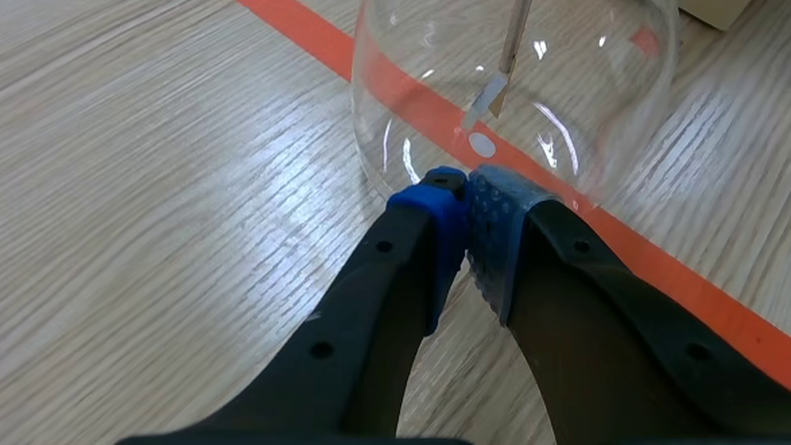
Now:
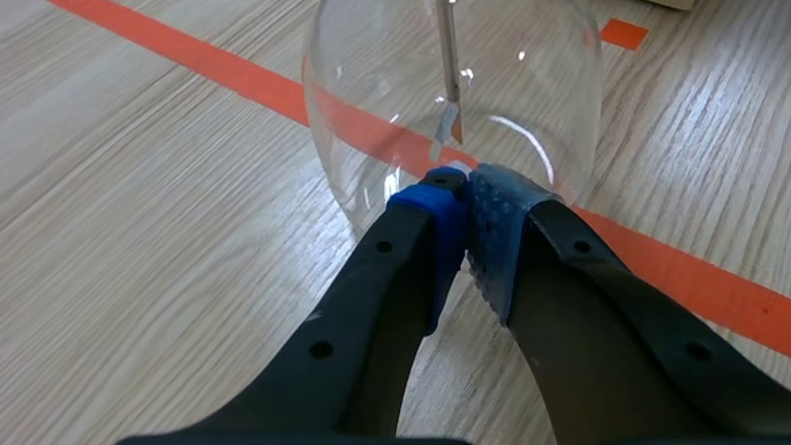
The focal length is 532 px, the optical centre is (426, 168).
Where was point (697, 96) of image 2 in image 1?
[720, 118]
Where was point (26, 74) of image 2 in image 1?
out of view
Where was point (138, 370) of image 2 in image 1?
[113, 287]
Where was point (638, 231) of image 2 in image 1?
[648, 240]
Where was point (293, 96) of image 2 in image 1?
[314, 29]
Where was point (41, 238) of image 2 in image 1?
[15, 124]
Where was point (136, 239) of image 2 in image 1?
[126, 147]
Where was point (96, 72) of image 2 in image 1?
out of view
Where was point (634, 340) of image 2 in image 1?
on the gripper
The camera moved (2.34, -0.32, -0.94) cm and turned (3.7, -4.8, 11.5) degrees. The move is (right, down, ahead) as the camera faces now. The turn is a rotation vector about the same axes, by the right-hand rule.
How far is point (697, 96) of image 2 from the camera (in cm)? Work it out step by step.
Match in image 1: (720, 118)
Lens distortion: small
With the camera's turn undone = (720, 118) rotated by (-3.7, 4.8, -11.5) degrees = (765, 86)
Disparity in x = 765 - 697 = 68 px
Pixels from centre = 765 - 426 = 339 px
Depth = (focal length * move right - pixels from centre * move ahead) / disparity = (532 * 2.34 - 339 * (-0.94)) / 68 = (1244.88 - (-318.66)) / 68 = 1563.54 / 68 = 23.0 cm
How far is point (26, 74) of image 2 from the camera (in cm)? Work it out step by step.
Match in image 1: out of view, so can't triangulate
Estimated depth: about 28.3 cm
